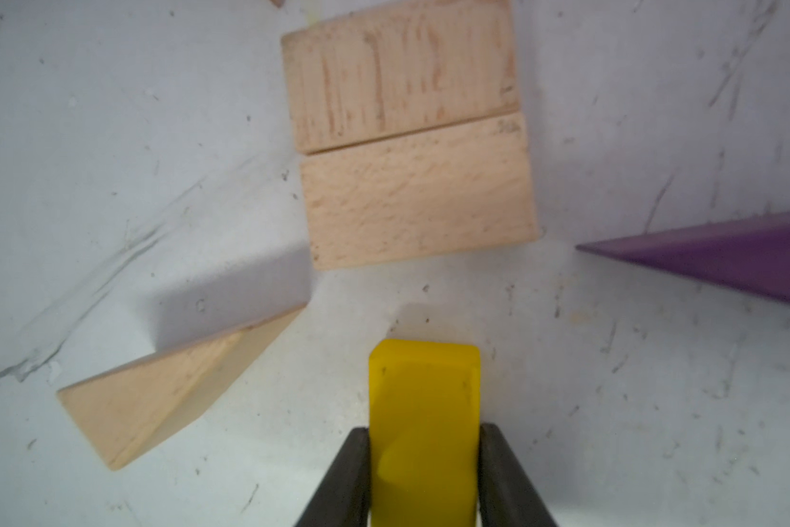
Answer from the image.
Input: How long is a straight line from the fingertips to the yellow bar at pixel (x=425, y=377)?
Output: Approximately 0.025 m.
